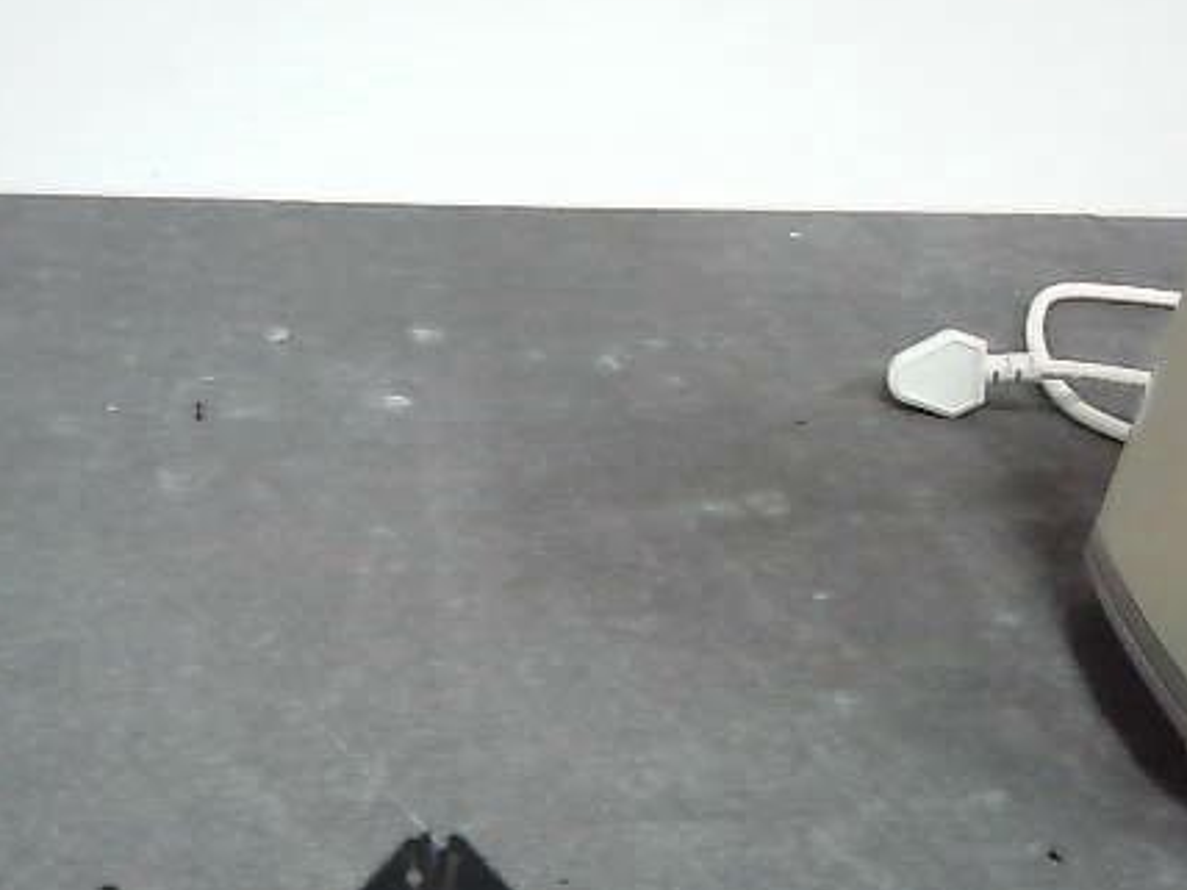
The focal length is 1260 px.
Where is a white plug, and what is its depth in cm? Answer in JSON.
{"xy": [941, 370], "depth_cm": 50.4}
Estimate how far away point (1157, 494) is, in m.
0.33
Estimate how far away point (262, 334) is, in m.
0.54
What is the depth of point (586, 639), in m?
0.36
